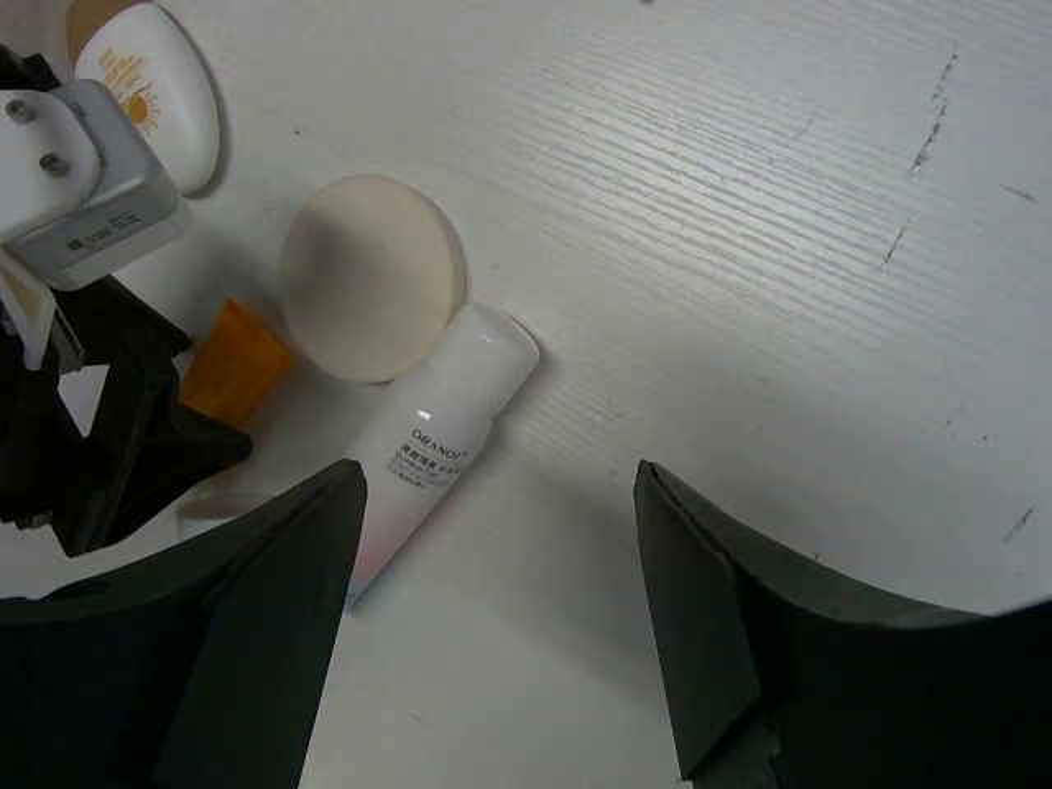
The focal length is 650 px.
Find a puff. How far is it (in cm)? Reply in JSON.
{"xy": [370, 281], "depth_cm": 27.2}
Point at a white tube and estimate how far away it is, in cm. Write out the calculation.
Position in the image: (434, 434)
Endpoints: (371, 416), (454, 483)
Size in pixels = sqrt((454 - 371)^2 + (483 - 416)^2) = 107 px
Real size ≈ 4.2 cm
Depth = focal length * real size / size in pixels = 650 * 4.2 / 107 = 25.5 cm
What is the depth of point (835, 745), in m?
0.061
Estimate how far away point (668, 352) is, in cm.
24.8
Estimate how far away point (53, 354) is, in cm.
19.1
